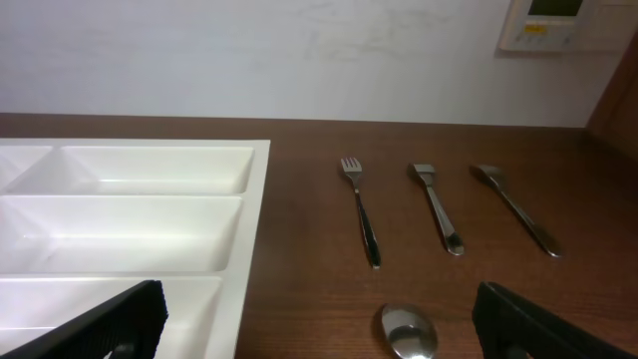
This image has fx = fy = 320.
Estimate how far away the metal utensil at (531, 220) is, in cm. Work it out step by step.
Real size ≈ 15.9 cm
Opposite edges: (481, 165), (562, 254)
Apparent size = √((562 − 481)² + (254 − 165)²) = 120 px
Depth = focal length × real size / apparent size = 320 × 15.9 / 120 = 42.4 cm
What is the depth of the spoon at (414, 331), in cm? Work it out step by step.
Real size ≈ 4.1 cm
Opposite edges: (384, 331), (435, 331)
Apparent size = 435 − 384 = 51 px
Depth = focal length × real size / apparent size = 320 × 4.1 / 51 = 25.7 cm
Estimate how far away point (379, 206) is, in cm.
40.1
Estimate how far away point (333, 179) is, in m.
0.448
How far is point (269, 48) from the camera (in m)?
0.544
